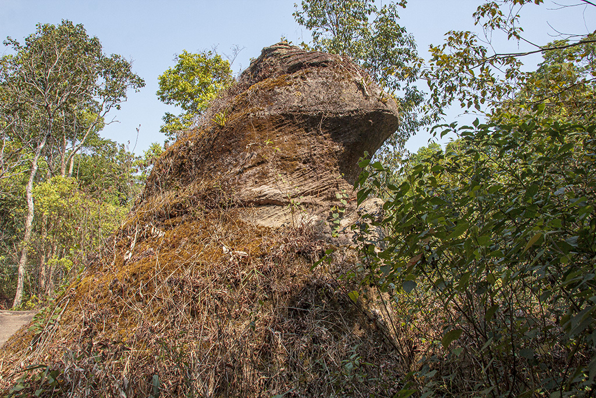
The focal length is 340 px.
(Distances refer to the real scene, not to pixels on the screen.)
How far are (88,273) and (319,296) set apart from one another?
309cm

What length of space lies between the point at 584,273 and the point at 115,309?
13.7 feet

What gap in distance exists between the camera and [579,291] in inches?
56.9

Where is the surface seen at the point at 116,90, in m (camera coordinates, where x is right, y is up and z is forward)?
(-13.49, 8.10, 24.95)

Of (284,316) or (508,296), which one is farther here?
(284,316)

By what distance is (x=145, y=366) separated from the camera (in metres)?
3.10

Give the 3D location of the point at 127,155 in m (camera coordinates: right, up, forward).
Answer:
(-4.21, 1.08, 8.27)

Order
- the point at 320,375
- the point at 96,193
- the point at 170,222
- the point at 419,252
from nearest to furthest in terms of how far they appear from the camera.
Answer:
the point at 419,252, the point at 320,375, the point at 170,222, the point at 96,193

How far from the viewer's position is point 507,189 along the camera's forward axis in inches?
91.7

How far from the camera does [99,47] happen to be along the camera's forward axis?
2289cm

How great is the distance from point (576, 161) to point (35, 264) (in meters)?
23.2

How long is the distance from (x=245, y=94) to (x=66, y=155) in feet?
82.0

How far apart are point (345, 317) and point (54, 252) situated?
18550 mm

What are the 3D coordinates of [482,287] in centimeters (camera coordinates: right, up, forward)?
(97, -46, 176)

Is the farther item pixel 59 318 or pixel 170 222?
pixel 170 222

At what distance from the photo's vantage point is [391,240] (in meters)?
1.93

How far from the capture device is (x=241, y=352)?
3.08 metres

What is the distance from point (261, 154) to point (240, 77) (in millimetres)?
2640

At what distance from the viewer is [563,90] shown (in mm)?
3709

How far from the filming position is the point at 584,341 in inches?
62.0

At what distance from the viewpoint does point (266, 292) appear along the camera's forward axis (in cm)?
384

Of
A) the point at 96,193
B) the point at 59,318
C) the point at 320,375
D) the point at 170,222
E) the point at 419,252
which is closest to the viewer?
the point at 419,252

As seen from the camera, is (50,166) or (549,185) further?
(50,166)
